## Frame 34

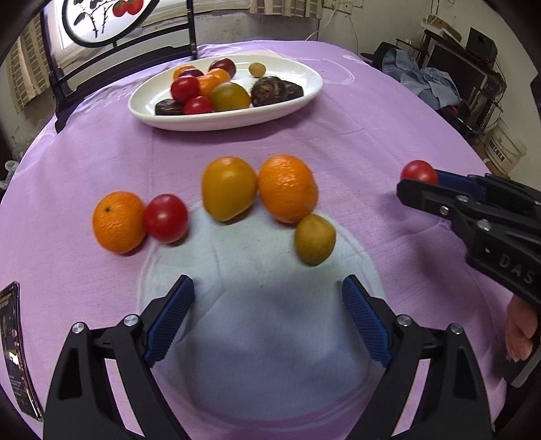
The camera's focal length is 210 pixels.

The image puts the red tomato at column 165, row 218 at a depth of 11.5 cm.
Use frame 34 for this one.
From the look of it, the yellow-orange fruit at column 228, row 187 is 11.8 cm from the camera.
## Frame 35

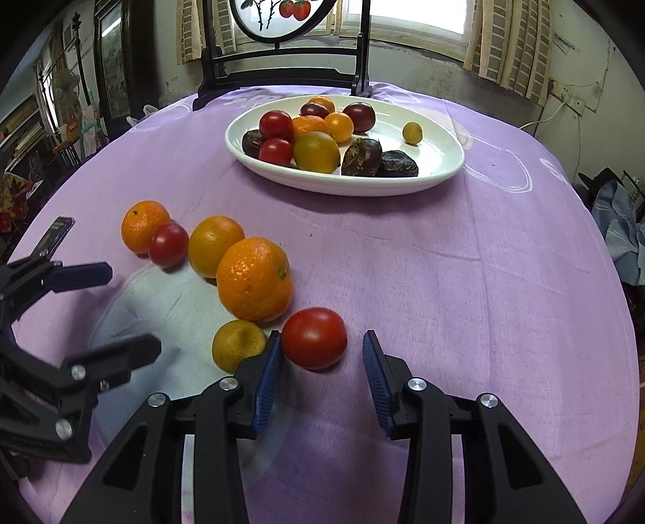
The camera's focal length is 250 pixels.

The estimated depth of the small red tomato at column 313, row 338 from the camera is 10.5 cm.
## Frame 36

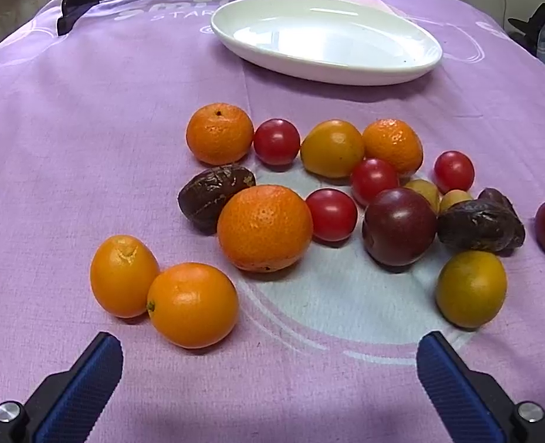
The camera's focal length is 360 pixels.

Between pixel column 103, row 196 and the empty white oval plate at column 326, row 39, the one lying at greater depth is the empty white oval plate at column 326, row 39.
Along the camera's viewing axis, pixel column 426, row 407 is 13.7 cm out.
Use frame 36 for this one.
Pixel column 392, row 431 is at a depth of 13.1 cm.
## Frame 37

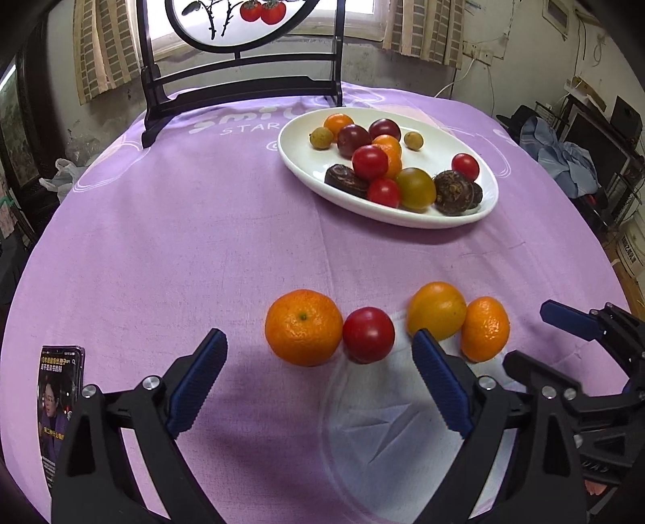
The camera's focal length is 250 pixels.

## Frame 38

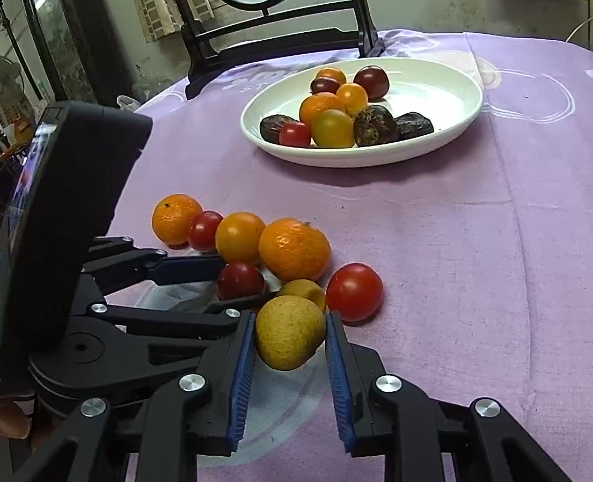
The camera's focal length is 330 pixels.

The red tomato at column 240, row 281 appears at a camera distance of 18.7 cm.
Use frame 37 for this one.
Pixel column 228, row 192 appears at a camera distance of 22.8 cm.
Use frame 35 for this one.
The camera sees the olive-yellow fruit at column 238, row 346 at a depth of 10.2 cm.
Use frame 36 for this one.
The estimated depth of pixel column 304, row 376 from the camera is 14.8 cm.
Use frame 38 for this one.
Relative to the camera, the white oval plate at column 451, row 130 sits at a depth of 22.2 cm.
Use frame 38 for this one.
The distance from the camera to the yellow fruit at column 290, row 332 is 11.0 cm.
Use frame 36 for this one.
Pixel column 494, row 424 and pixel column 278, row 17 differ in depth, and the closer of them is pixel column 494, row 424.
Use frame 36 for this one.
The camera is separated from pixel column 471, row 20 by 50.9 cm.
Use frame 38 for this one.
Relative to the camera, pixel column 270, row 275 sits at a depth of 21.1 cm.
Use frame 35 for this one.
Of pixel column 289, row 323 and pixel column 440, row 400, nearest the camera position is pixel column 440, row 400.
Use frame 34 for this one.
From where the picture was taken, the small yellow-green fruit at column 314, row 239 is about 11.1 cm away.
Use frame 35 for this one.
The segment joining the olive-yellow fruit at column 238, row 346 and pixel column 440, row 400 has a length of 8.3 cm.
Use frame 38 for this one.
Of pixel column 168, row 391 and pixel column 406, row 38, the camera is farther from pixel column 406, row 38.
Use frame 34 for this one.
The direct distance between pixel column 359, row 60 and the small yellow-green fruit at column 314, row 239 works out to 53.5 cm.
